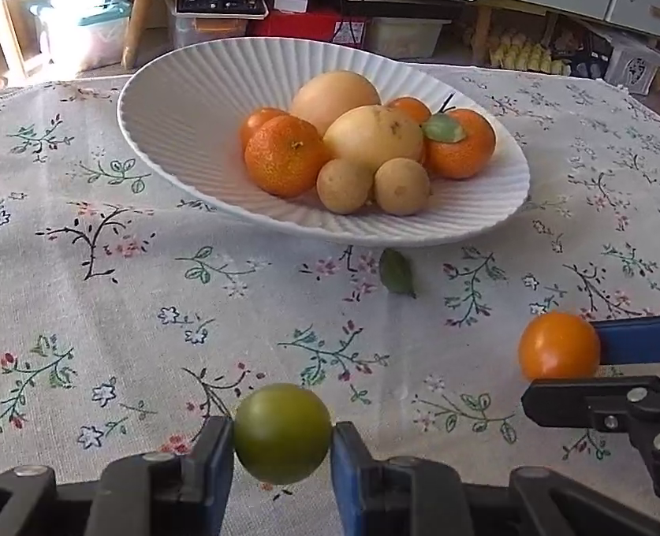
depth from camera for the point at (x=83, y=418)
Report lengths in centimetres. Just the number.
18.5
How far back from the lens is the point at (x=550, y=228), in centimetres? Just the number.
31.6
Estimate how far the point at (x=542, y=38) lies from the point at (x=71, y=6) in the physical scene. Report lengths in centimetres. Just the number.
126.3
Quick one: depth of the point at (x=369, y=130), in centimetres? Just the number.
27.0
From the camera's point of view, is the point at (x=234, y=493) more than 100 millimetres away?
yes
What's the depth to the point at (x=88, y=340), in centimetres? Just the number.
21.0
